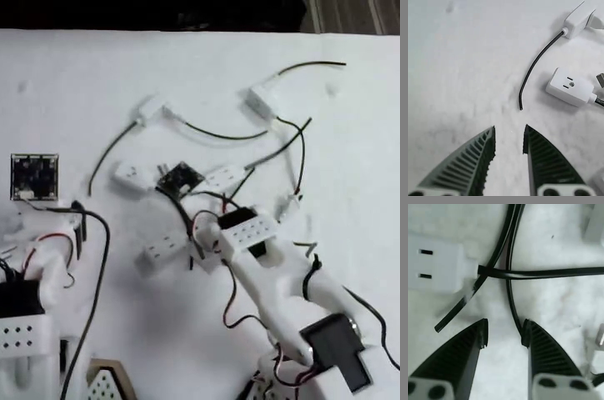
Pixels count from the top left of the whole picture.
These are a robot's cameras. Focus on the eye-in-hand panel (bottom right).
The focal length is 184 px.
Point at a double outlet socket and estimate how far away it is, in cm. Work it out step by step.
Location: (412, 261)
Opposite edges: (417, 289), (424, 236)
Span in the image = sqrt((424 - 417)**2 + (289 - 236)**2) = 53 px
Actual span ~ 2.7 cm
Distance from the camera = focal length * actual span / span in the image = 184 * 2.7 / 53 = 9.4 cm
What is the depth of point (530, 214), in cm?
10.5
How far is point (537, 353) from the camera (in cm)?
9.8
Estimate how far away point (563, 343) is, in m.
0.130
